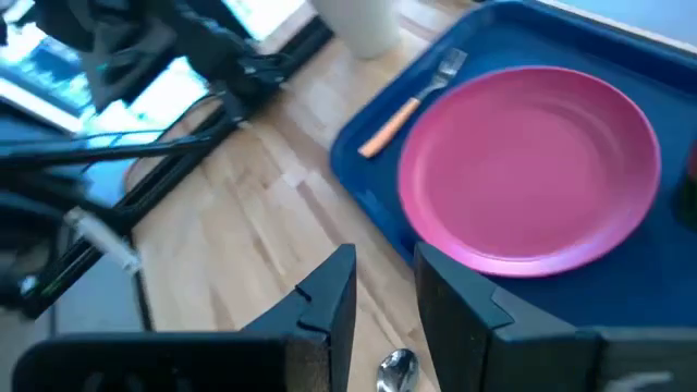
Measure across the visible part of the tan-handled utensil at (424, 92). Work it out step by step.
Actual size: about 21.2 cm
Opposite edges: (365, 156), (463, 51)
Size in pixels = sqrt((463 - 365)^2 + (156 - 51)^2) = 144 px
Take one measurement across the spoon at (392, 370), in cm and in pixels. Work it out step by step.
Actual size: about 4.2 cm
Opposite edges: (378, 370), (417, 370)
Size in pixels = 417 - 378 = 39 px
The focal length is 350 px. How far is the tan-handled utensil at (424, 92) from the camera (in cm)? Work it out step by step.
Distance = focal length * actual size / size in pixels = 350 * 21.2 / 144 = 51.5 cm
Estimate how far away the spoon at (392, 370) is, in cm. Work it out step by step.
Distance = focal length * actual size / size in pixels = 350 * 4.2 / 39 = 37.7 cm
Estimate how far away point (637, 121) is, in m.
0.338
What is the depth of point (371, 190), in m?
0.486
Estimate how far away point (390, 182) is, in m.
0.477
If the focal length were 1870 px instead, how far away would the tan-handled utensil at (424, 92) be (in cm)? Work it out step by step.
Distance = focal length * actual size / size in pixels = 1870 * 21.2 / 144 = 275.3 cm
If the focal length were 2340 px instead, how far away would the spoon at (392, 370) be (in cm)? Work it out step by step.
Distance = focal length * actual size / size in pixels = 2340 * 4.2 / 39 = 252.0 cm
